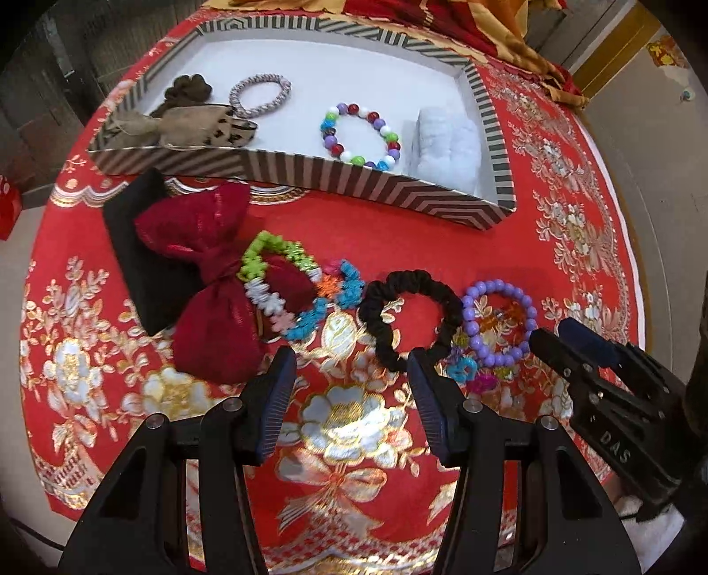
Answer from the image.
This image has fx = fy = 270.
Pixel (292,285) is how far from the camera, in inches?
6 inches
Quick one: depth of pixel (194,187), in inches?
6 inches
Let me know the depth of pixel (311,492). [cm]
13 centimetres
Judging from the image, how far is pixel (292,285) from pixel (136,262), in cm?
9 centimetres
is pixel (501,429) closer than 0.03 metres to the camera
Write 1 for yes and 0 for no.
0
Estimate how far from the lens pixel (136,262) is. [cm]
11 centimetres
